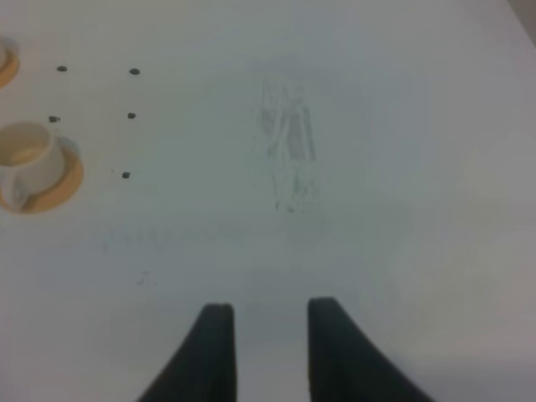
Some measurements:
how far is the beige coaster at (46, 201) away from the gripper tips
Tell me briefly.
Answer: Estimated at 36.2 cm.
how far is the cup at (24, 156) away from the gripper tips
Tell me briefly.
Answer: Estimated at 39.2 cm.
